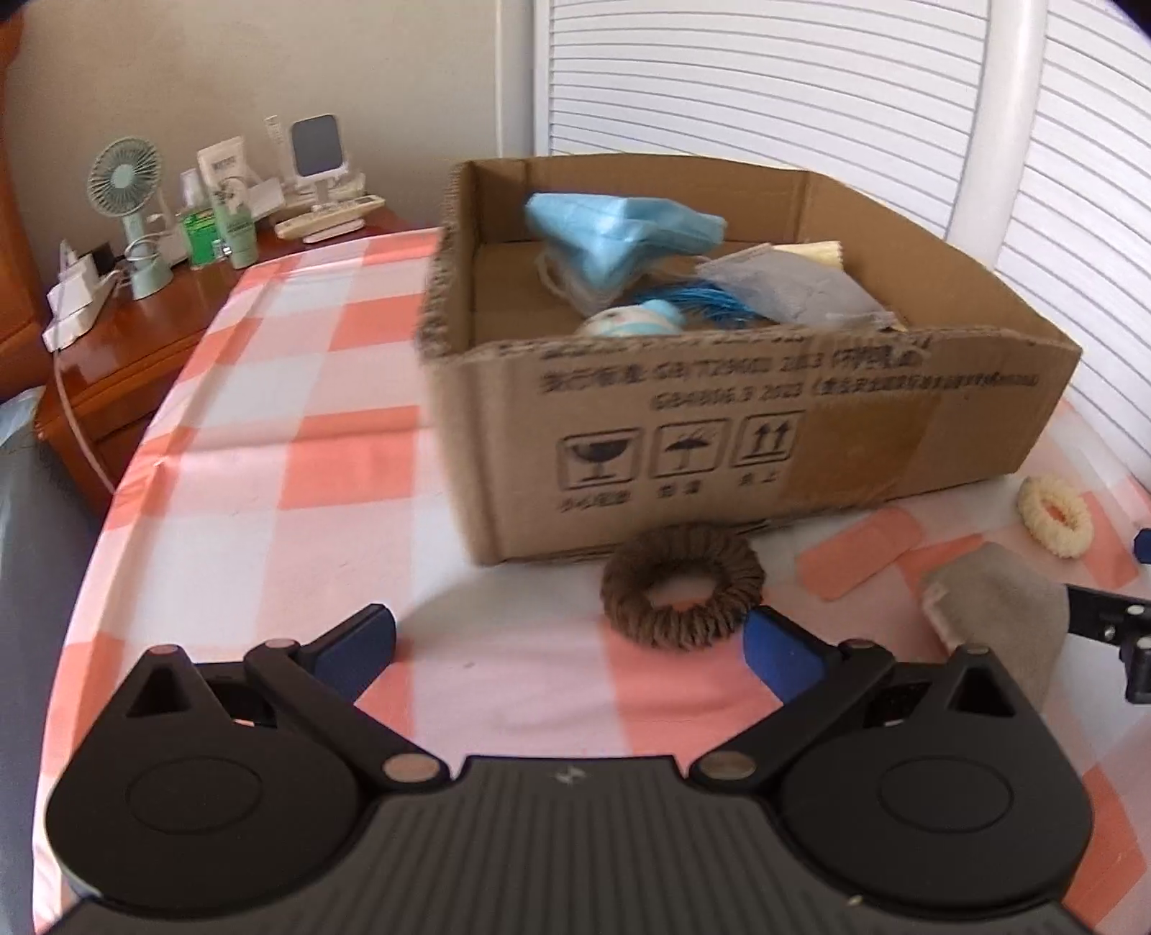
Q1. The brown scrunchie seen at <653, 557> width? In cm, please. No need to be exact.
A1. I'd estimate 5 centimetres.

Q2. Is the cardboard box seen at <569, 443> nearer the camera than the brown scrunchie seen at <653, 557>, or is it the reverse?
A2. The cardboard box sits closer.

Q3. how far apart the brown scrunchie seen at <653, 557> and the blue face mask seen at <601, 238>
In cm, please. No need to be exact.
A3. Estimated: 13 centimetres.

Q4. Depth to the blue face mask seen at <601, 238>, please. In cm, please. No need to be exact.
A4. Approximately 21 centimetres.

